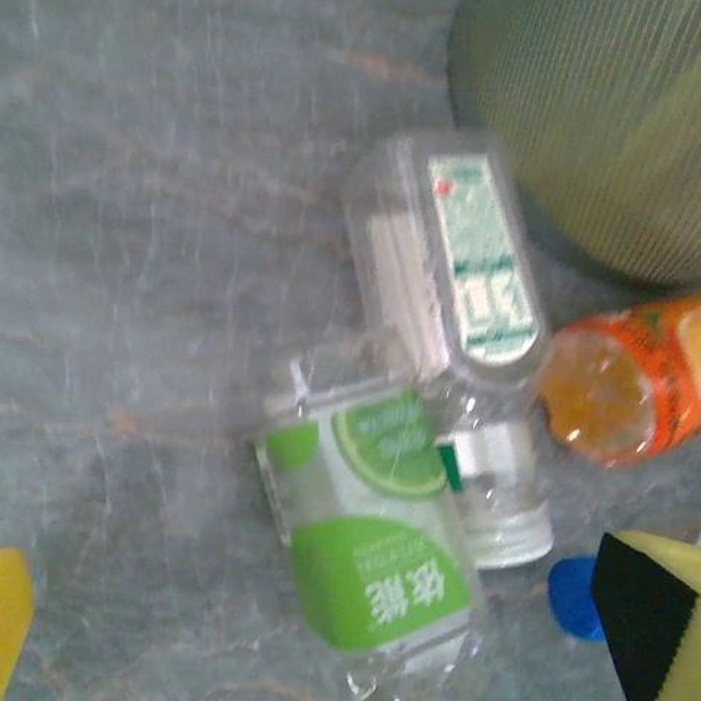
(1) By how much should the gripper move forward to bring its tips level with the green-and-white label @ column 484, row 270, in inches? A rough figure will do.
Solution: approximately 5 in
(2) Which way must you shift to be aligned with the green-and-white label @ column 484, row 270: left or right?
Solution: right
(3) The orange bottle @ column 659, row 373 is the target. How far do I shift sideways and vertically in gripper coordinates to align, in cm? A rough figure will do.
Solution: 13 cm right, 3 cm down
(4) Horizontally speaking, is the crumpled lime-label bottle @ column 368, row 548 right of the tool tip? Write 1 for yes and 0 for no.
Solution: 1
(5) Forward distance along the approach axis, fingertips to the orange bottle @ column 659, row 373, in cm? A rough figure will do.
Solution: approximately 13 cm
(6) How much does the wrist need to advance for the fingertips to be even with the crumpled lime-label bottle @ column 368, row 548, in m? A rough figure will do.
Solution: approximately 0.06 m
